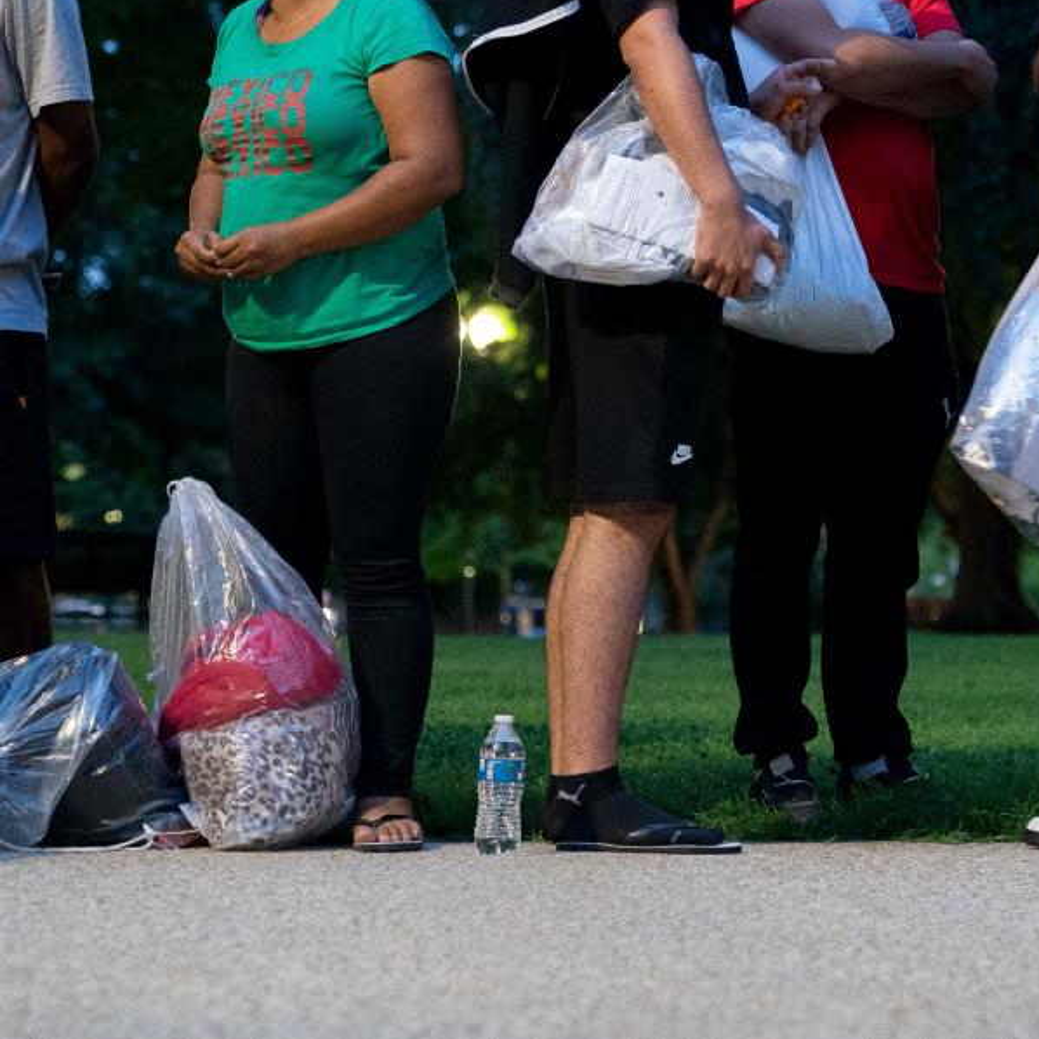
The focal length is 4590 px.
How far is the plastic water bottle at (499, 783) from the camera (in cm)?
957.8
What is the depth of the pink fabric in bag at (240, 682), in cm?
964.8
